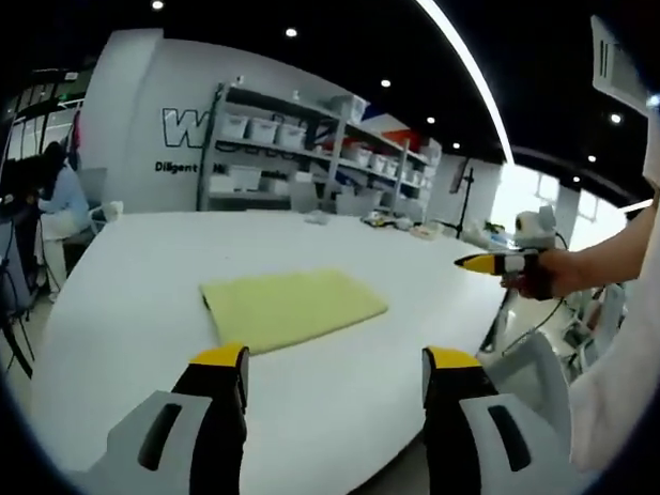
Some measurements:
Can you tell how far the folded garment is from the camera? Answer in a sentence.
Looking through the camera, the folded garment is about 1.4ft away.

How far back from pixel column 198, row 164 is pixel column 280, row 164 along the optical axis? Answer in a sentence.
Pixel column 280, row 164 is more remote from the camera than pixel column 198, row 164 by 2.3ft.

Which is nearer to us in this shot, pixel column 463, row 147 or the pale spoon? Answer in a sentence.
I can't spot any pale spoon.

